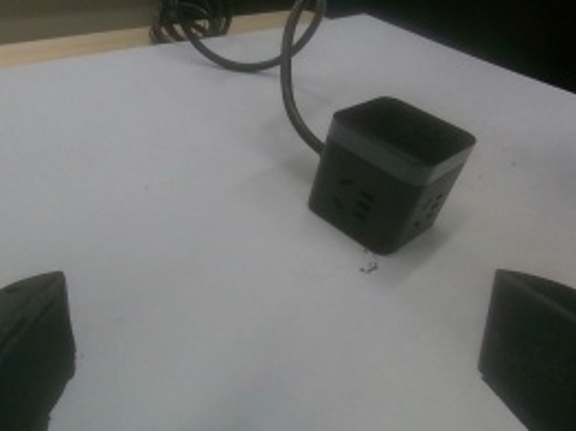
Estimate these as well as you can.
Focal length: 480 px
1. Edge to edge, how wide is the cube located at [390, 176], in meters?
Approximately 0.074 meters.
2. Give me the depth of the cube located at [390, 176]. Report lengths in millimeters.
Approximately 227 millimeters.
